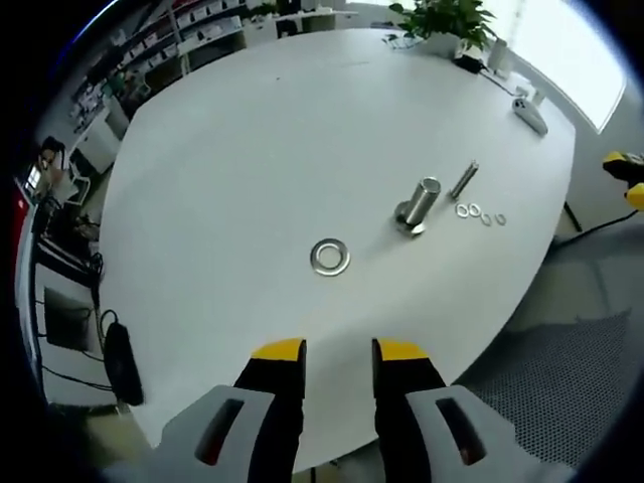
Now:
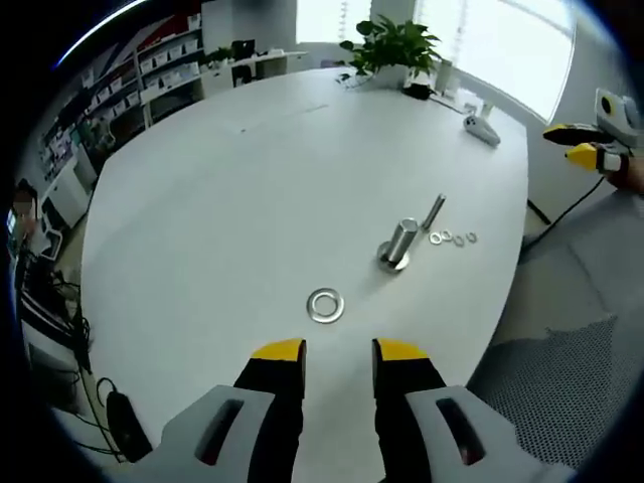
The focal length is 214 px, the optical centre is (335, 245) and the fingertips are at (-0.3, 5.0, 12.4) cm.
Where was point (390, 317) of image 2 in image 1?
[399, 282]
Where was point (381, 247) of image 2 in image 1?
[400, 206]
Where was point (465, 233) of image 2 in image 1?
[494, 214]
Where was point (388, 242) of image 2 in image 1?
[408, 202]
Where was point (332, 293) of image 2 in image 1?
[339, 245]
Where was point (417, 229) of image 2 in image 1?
[439, 192]
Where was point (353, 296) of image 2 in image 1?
[361, 252]
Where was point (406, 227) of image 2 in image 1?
[427, 187]
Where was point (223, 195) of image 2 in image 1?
[249, 141]
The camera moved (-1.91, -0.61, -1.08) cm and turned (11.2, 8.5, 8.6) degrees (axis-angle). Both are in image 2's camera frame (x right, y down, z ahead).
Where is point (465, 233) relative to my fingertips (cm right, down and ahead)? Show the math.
Same point in image 1: (494, 214)
Lens distortion: too large to triangulate
Depth ~ 27.0 cm
Right of the camera ~ 18.8 cm
Down from the camera ~ -1.7 cm
From the fingertips = (right, down, depth) - fingertips = (18.8, -1.7, 27.0) - (-0.3, 5.0, 12.4) = (19.1, -6.7, 14.6) cm
Between the fingers? no
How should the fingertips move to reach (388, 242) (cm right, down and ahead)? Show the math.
Same point in image 1: (408, 202)
Lens distortion: too large to triangulate
Depth ~ 23.2 cm
Right of the camera ~ 5.9 cm
Down from the camera ~ -0.4 cm
From the fingertips = (right, down, depth) - fingertips = (5.9, -0.4, 23.2) - (-0.3, 5.0, 12.4) = (6.2, -5.4, 10.8) cm
Between the fingers? no
